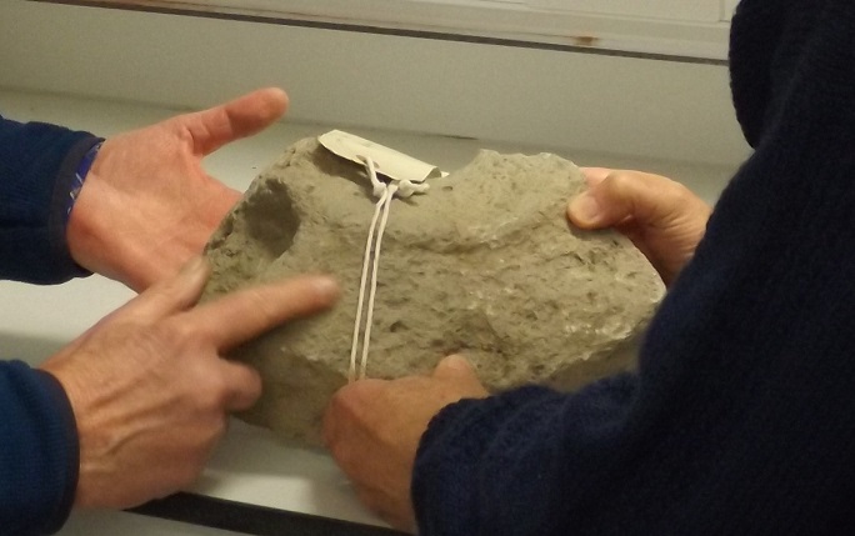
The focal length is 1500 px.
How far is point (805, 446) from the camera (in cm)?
59.7
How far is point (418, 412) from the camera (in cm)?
74.6
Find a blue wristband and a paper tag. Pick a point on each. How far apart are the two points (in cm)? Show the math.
Blue wristband: at (81, 175), depth: about 90.8 cm
Paper tag: at (379, 156), depth: about 80.6 cm
Difference in the image plane: about 18.3 cm
Depth difference = 90.8 - 80.6 = 10.2 cm
Total distance = sqrt(difference in the image plane^2 + depth difference^2) = sqrt(18.3^2 + 10.2^2) = 21.0 cm
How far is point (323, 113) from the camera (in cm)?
114.5
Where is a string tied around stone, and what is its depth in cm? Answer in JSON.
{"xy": [375, 259], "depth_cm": 77.1}
